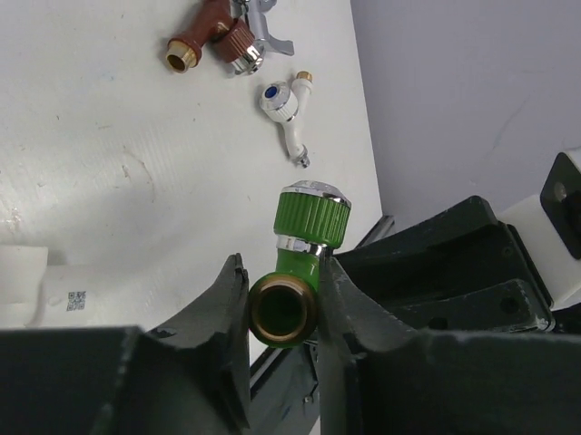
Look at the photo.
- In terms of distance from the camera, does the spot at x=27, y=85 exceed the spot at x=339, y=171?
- Nope
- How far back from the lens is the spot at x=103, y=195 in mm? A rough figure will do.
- The camera is 249 mm from the spot at x=103, y=195.
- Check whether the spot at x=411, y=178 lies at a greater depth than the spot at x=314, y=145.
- Yep
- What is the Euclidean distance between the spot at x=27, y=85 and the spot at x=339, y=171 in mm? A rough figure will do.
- I'd say 424 mm.
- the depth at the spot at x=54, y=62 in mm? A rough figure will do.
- It's roughly 223 mm from the lens.
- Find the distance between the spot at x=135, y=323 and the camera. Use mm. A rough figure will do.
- 269 mm from the camera.
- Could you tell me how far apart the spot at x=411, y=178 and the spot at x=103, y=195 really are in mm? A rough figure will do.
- Best guess: 607 mm.
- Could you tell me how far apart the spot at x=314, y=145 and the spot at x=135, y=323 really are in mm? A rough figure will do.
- They're about 330 mm apart.
